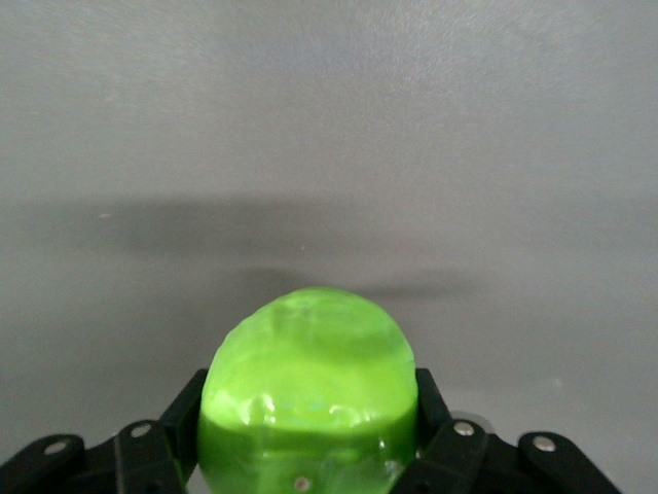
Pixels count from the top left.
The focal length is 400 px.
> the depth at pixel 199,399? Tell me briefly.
Pixel 199,399 is at a depth of 0.132 metres.
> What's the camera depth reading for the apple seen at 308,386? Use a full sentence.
The picture puts the apple seen at 308,386 at a depth of 0.117 metres.
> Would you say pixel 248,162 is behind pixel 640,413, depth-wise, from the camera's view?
No.
